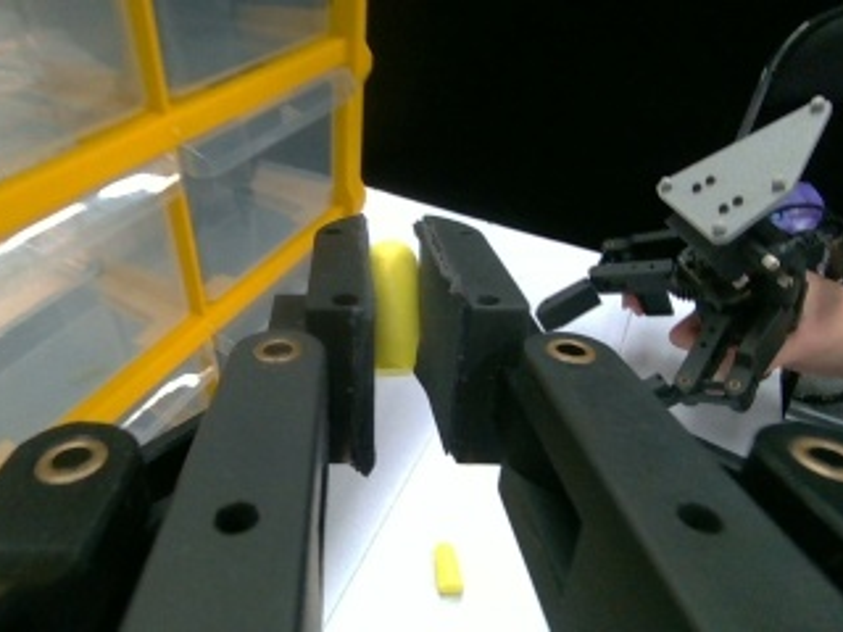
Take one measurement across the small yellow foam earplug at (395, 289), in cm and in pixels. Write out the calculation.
Physical size ≈ 2.6 cm
Opposite edges: (395, 240), (395, 372)
Size in pixels = 372 − 240 = 132 px
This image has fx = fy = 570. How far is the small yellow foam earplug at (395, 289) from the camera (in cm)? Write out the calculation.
Depth = focal length × physical size / size in pixels = 570 × 2.6 / 132 = 11.2 cm
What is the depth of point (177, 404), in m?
0.26
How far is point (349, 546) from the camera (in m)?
0.30
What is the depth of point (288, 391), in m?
0.07
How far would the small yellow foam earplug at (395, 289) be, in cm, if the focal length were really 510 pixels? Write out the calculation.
Depth = focal length × physical size / size in pixels = 510 × 2.6 / 132 = 10.0 cm
